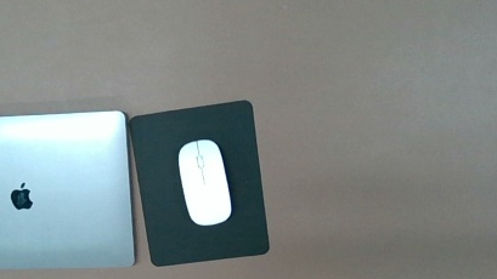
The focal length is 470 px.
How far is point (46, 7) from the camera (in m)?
0.612
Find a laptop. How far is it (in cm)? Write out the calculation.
Location: (17, 192)
Edges: (17, 117), (24, 268)
Size in the image = √((24 − 17)² + (268 − 117)²) = 151 px
Actual size ≈ 21.1 cm
Distance from the camera = focal length × actual size / size in the image = 470 × 21.1 / 151 = 65.7 cm
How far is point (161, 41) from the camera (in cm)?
61.1
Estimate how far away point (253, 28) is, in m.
0.601
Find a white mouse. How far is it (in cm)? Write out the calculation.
Location: (202, 165)
Edges: (196, 141), (213, 225)
Size in the image = √((213 − 196)² + (225 − 141)²) = 86 px
Actual size ≈ 11.2 cm
Distance from the camera = focal length × actual size / size in the image = 470 × 11.2 / 86 = 61.2 cm
